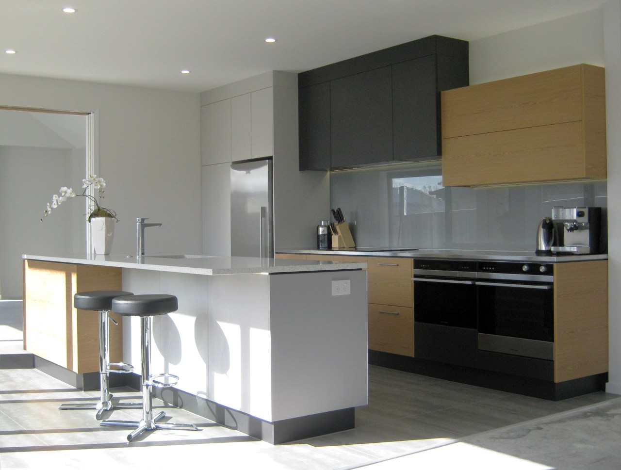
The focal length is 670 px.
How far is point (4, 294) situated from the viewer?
9555 millimetres

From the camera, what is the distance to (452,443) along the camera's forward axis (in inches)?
125

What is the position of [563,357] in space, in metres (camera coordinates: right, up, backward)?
(1.52, -0.73, -3.99)

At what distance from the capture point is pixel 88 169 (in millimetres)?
6672

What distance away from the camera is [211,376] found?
3598 millimetres

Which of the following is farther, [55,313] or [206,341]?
[55,313]

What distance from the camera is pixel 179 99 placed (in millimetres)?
7188

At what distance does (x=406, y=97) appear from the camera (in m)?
5.24

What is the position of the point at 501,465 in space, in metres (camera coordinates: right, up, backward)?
(0.83, -1.00, -2.87)

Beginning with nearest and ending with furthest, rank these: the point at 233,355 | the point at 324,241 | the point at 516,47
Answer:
1. the point at 233,355
2. the point at 516,47
3. the point at 324,241

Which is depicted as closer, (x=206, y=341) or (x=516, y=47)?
(x=206, y=341)

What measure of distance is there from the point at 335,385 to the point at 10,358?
306 centimetres

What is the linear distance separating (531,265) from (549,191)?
849mm

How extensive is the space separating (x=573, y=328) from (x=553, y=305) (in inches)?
9.6

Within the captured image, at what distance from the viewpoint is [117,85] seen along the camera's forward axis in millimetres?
6820

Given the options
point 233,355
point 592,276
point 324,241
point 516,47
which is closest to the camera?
point 233,355

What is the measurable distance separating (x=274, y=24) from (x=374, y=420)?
2.84 meters

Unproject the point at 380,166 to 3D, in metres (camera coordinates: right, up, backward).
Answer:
(0.63, 0.62, -6.02)

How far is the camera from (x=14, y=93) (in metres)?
6.31

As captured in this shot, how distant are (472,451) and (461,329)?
4.97ft

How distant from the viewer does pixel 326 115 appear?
6031 mm

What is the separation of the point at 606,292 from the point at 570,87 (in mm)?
1322

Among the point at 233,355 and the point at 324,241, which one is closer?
the point at 233,355
